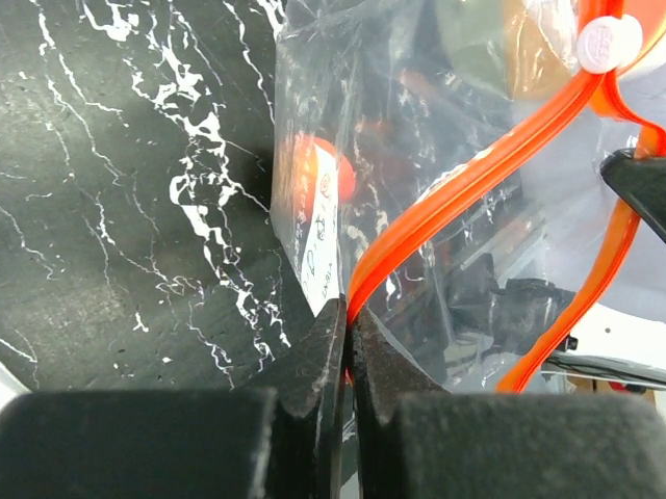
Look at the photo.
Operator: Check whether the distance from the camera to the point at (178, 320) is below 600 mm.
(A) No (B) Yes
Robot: B
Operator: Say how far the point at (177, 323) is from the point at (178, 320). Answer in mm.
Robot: 2 mm
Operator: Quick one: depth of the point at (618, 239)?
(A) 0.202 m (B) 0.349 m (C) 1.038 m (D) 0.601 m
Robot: A
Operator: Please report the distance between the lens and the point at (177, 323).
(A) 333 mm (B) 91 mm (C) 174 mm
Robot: A
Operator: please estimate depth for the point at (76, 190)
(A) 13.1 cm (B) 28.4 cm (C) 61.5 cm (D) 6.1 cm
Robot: B
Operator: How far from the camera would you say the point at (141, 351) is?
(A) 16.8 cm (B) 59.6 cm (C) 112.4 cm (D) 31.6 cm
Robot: D
